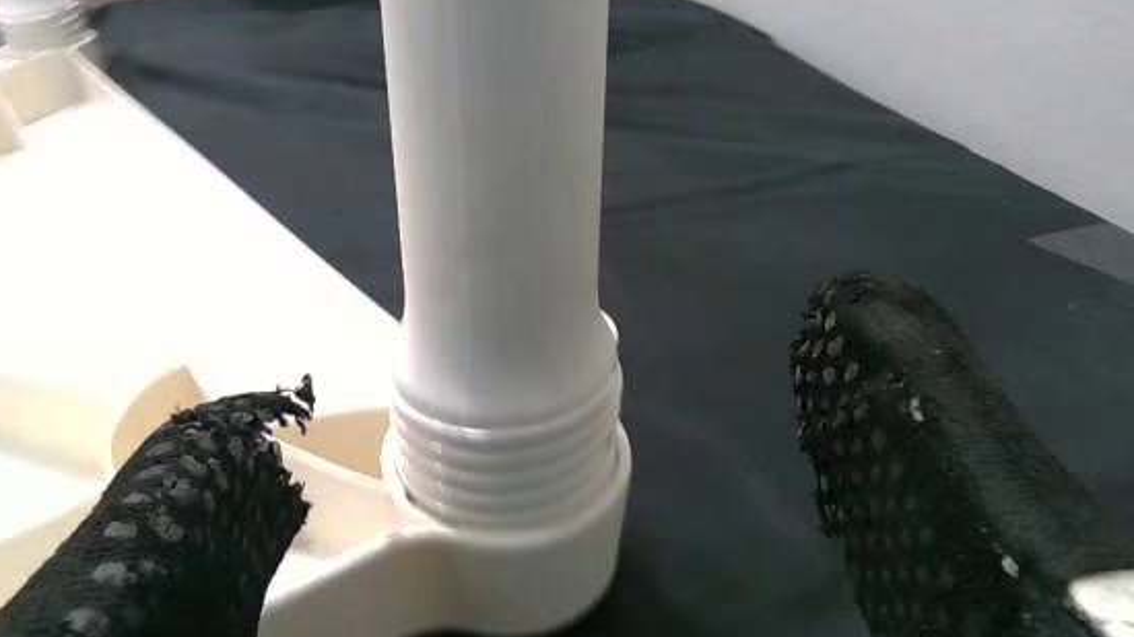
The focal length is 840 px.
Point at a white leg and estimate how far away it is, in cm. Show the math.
Location: (504, 444)
Endpoints: (398, 205), (598, 200)
Apparent span = sqrt((598 - 398)^2 + (205 - 200)^2) = 200 px
Actual span ≈ 3.1 cm
Depth = focal length * actual span / apparent span = 840 * 3.1 / 200 = 13.0 cm
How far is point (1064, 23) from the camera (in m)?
0.38
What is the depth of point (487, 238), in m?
0.13
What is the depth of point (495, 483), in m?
0.15
